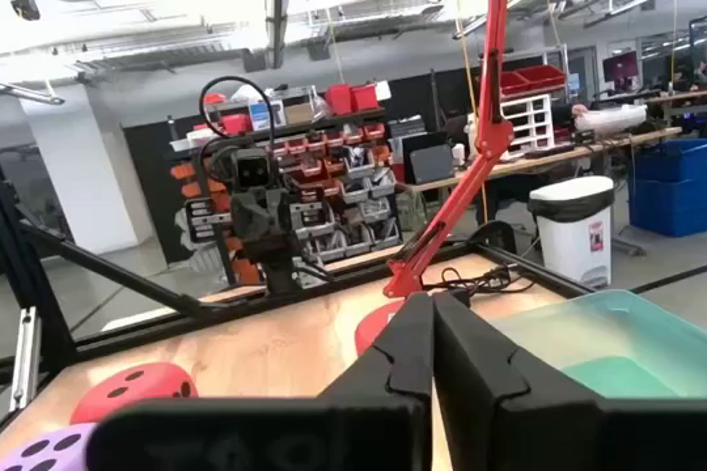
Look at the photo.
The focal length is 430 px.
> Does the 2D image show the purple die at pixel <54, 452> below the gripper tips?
Yes
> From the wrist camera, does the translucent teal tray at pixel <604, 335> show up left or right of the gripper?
Right
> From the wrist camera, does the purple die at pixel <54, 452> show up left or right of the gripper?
Left
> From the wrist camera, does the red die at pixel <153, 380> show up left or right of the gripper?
Left
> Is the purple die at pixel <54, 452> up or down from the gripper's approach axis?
Down
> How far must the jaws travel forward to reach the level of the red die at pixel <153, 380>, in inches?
9.3 inches
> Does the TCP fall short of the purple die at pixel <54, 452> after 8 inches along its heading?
No
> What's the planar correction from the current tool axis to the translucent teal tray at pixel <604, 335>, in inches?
Right: 8.0 inches / down: 7.3 inches
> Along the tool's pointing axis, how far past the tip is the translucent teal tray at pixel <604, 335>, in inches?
10.4 inches
